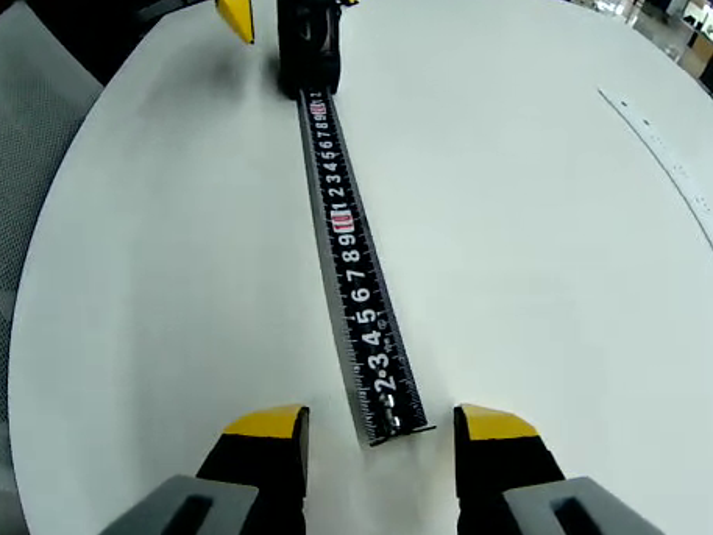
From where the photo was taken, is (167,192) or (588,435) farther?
(167,192)

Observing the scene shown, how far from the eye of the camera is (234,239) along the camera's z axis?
173 millimetres

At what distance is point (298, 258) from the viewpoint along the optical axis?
0.549 ft

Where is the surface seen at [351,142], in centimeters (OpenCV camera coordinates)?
(-0.4, -8.1, 20.5)

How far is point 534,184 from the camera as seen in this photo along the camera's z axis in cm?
19.0

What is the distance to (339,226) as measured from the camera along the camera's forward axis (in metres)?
0.158

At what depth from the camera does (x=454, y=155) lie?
0.201 m

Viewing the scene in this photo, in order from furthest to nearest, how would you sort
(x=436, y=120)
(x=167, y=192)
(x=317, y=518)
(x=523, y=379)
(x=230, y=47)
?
(x=230, y=47) > (x=436, y=120) > (x=167, y=192) > (x=523, y=379) > (x=317, y=518)

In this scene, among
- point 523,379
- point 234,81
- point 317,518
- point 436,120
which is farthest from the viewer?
point 234,81

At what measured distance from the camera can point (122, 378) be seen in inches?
5.37

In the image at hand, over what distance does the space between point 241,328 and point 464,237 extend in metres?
0.124

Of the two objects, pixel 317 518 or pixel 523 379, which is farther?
pixel 523 379

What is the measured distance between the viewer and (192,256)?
0.168 m

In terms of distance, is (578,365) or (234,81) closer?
(578,365)

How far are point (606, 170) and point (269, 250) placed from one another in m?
0.255

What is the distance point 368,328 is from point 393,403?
0.105 feet

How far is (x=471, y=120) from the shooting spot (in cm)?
21.8

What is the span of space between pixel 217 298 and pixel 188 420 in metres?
0.063

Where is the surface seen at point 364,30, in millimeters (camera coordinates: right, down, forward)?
(5, -258, 294)

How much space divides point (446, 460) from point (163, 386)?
0.137 meters

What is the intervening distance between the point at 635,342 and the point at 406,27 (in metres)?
0.374

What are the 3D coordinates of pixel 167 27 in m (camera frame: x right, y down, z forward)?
(-0.313, -0.380, 0.363)

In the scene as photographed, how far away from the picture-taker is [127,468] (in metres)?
0.114
